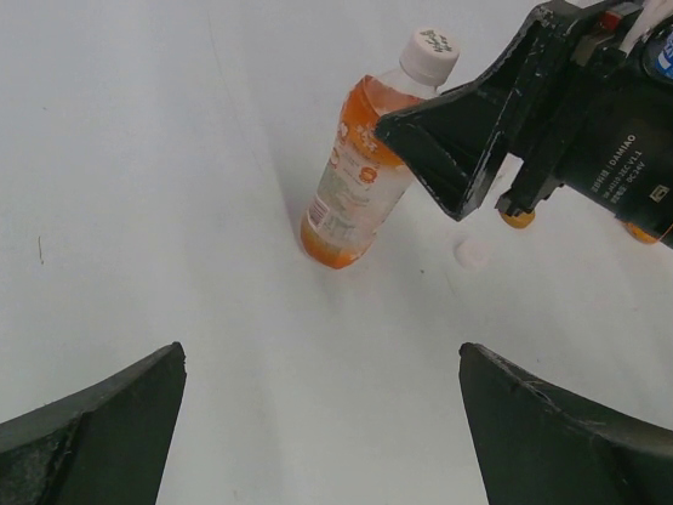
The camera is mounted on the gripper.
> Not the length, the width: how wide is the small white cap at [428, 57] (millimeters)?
Looks like 28 mm.
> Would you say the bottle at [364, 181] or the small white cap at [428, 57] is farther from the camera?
I think the bottle.
